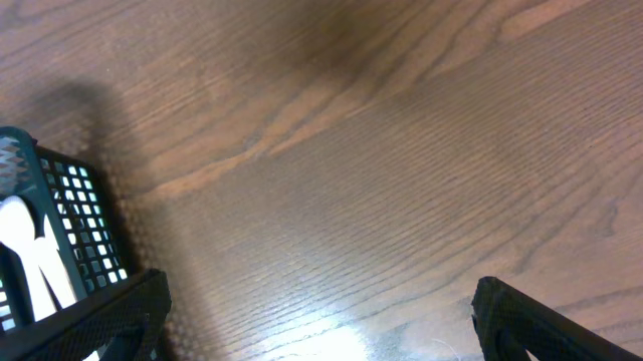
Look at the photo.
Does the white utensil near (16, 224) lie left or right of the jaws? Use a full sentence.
The side of the gripper that the white utensil near (16, 224) is on is the left.
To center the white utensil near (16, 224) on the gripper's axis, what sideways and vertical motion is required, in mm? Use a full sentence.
The sideways and vertical offset from the gripper's axis to the white utensil near (16, 224) is 282 mm left and 92 mm down.
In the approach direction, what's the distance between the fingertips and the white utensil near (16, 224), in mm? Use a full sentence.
The axial distance from the jaws to the white utensil near (16, 224) is 182 mm.
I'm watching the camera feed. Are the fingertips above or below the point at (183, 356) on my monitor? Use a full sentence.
The fingertips appear above the point at (183, 356) in the image.
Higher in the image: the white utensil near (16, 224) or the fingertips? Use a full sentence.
The white utensil near (16, 224) is higher in the image.
